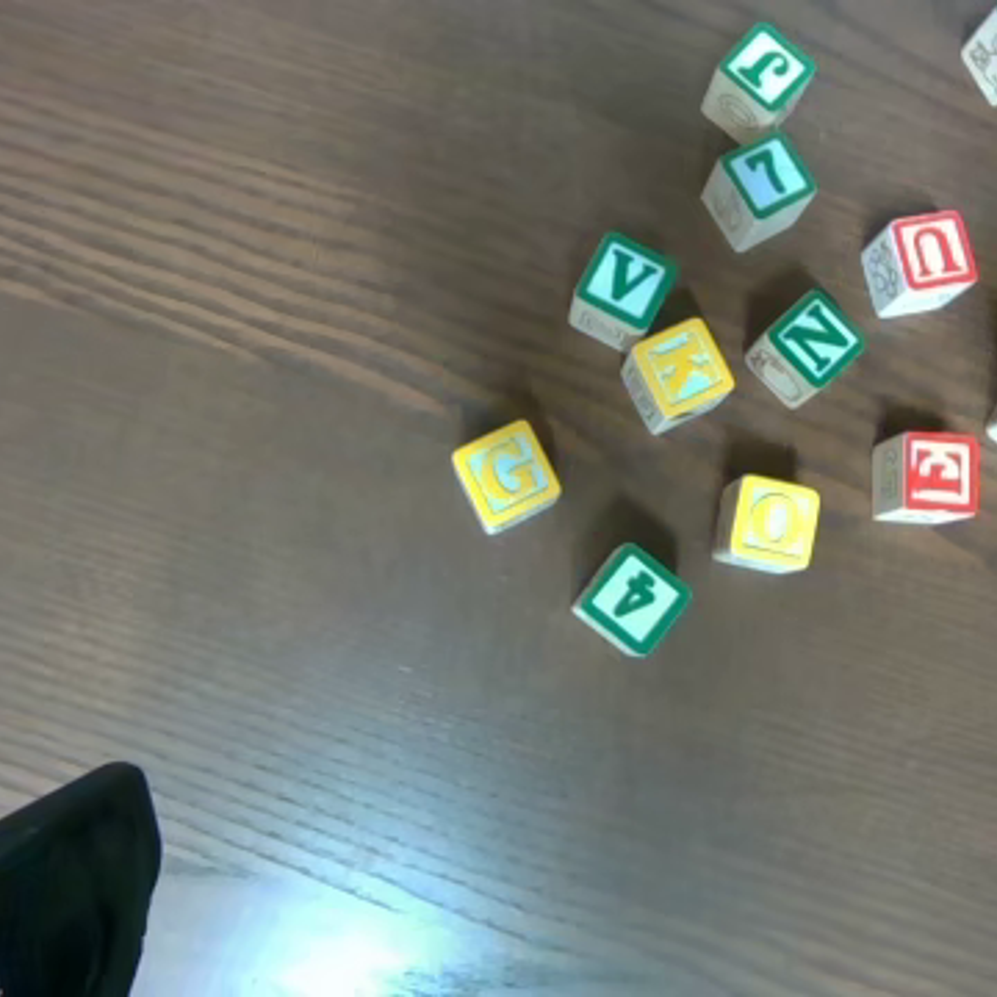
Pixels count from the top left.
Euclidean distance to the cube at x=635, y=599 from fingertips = 22.4 cm
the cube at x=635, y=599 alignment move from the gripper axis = 1.9 cm right, 9.9 cm down
